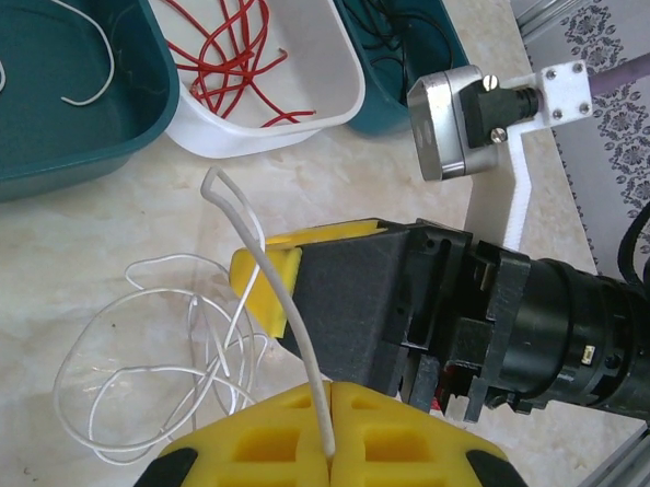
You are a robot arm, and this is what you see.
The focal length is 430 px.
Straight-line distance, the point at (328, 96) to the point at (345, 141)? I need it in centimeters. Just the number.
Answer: 5.7
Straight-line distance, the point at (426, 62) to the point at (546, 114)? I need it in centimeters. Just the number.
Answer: 36.2
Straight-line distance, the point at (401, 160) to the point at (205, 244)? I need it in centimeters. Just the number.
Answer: 23.6
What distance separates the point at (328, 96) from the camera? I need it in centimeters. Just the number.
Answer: 35.8
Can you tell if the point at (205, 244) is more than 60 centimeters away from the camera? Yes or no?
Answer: no
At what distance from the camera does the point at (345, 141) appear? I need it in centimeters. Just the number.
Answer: 40.6
